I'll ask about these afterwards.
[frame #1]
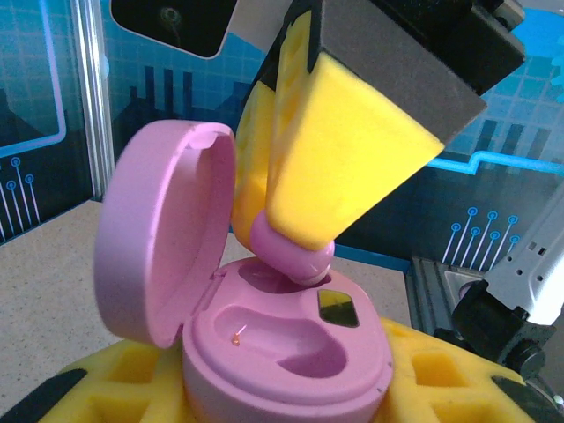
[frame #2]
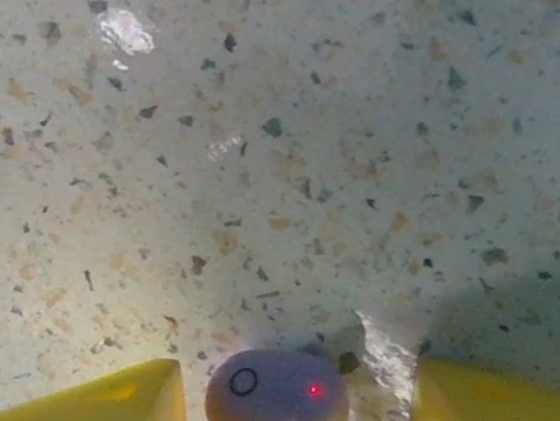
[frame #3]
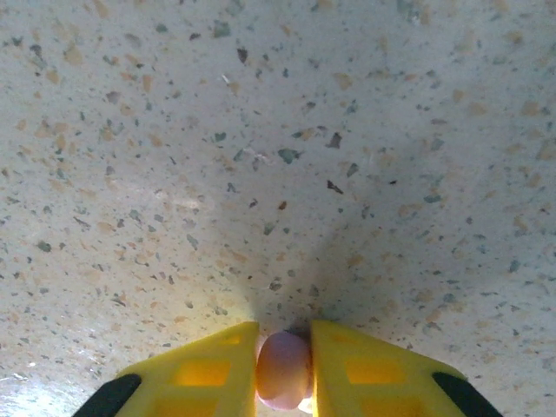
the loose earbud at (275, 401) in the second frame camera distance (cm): 8.8
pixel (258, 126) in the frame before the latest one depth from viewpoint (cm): 8.5
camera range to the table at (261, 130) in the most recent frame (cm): 6.9
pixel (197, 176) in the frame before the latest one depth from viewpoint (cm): 9.1
